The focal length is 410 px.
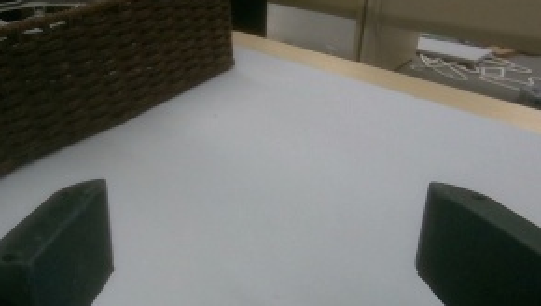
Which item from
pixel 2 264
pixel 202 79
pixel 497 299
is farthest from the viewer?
pixel 202 79

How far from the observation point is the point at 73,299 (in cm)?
7.4

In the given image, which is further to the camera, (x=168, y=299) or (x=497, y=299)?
(x=168, y=299)

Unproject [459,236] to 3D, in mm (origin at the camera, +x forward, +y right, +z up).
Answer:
(90, 40, -18)

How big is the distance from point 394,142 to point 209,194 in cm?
17.9

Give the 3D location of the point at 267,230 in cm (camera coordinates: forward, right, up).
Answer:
(29.2, -0.3, -5.6)

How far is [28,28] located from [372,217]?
1.022 ft

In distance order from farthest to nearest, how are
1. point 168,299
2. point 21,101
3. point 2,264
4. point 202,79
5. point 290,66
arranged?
point 290,66, point 202,79, point 21,101, point 168,299, point 2,264

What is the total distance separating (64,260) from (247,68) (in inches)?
19.17

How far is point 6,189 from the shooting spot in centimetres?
32.5

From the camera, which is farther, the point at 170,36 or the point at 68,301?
the point at 170,36

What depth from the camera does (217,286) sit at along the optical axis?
24.9 centimetres

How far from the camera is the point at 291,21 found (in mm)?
2240

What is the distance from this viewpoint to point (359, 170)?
351mm

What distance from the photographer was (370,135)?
1.306 feet

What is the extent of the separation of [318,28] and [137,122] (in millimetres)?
1863

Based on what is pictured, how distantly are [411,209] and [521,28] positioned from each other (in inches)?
56.89

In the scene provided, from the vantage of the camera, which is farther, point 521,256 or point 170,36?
point 170,36

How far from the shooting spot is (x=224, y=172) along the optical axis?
1.145 ft

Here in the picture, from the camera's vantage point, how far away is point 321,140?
0.39m

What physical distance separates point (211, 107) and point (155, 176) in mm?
131

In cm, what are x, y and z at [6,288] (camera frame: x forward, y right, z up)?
(6.0, -4.2, -2.2)

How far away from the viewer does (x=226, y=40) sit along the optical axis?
1.686ft
